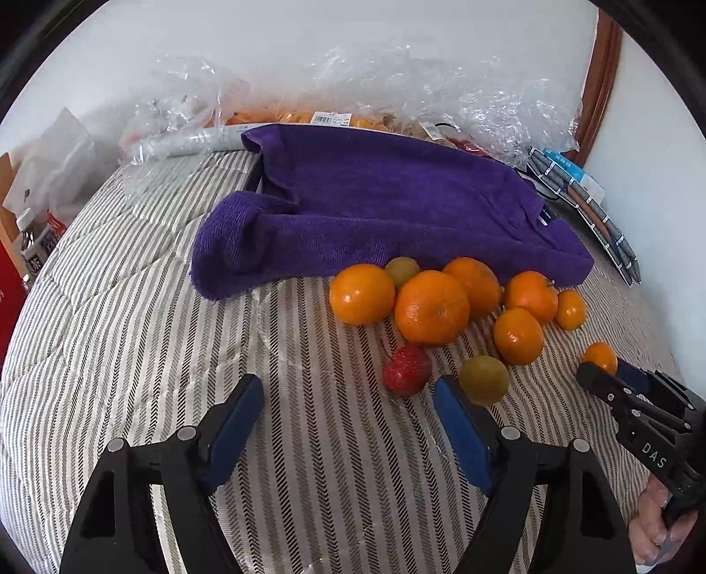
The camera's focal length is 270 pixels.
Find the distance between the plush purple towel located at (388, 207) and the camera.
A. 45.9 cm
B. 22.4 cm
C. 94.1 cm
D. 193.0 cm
B

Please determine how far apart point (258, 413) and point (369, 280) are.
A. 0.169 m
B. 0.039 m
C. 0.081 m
C

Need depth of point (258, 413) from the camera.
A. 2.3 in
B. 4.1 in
B

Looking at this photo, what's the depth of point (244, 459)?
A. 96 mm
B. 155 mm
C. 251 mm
A

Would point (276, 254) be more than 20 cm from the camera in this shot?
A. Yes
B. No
B

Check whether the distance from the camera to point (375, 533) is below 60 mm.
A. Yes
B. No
B

